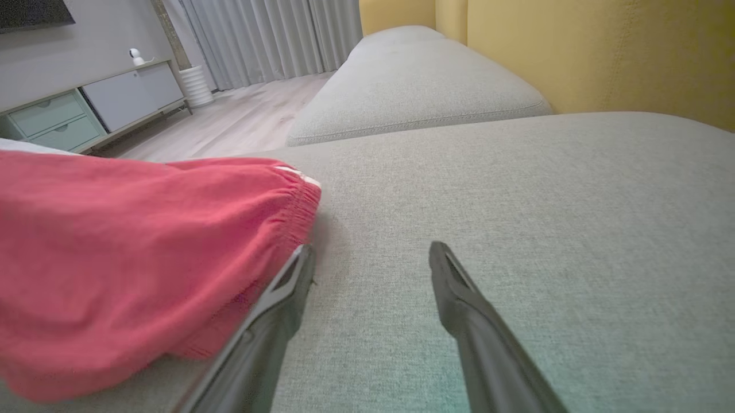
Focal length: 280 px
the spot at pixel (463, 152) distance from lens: 29.2 cm
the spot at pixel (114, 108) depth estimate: 190.6 cm
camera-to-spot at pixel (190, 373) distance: 15.2 cm
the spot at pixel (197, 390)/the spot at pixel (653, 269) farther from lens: the spot at pixel (653, 269)
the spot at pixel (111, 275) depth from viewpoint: 14.0 cm
